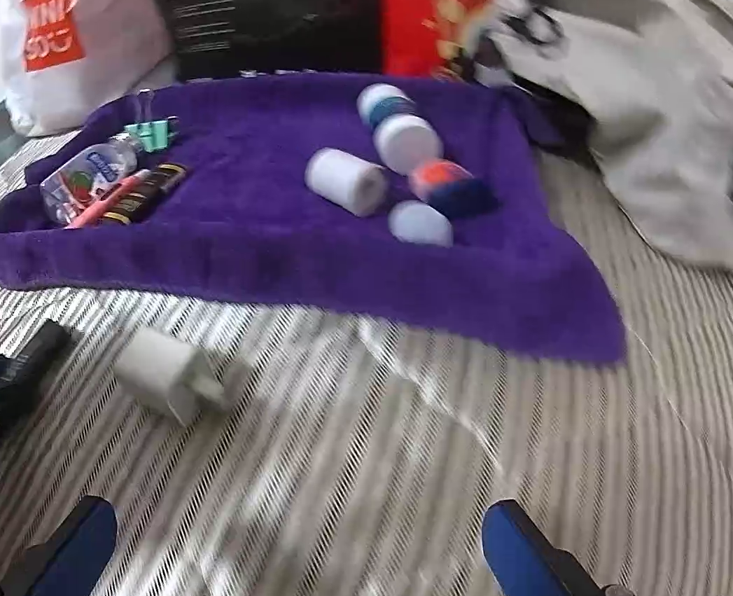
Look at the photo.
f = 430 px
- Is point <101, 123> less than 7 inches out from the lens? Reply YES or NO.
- NO
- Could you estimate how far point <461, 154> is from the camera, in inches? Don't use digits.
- eleven inches
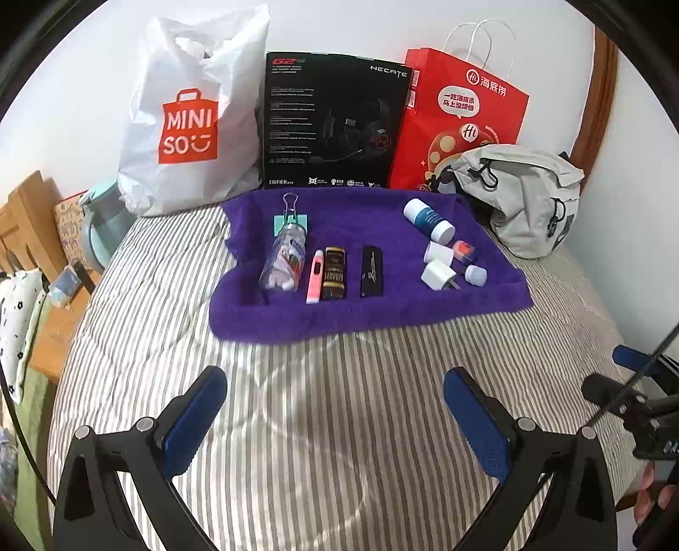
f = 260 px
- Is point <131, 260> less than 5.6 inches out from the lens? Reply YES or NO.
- NO
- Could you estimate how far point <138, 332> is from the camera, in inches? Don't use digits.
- eight inches
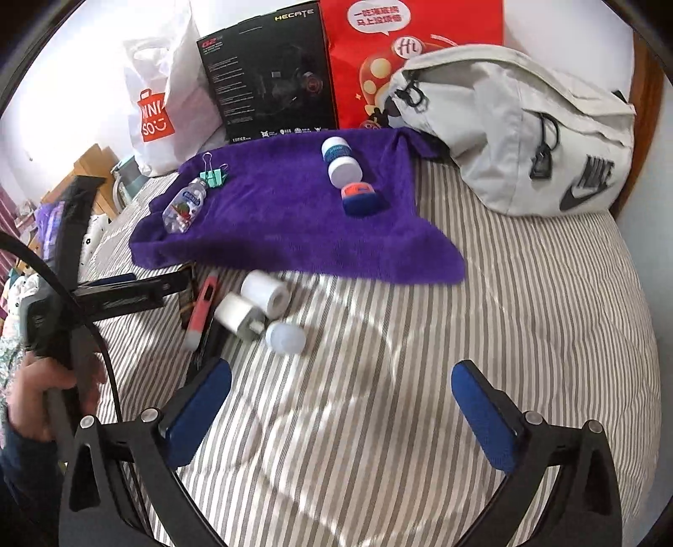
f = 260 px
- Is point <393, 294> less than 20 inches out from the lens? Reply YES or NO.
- YES
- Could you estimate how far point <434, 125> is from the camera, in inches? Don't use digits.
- eight inches
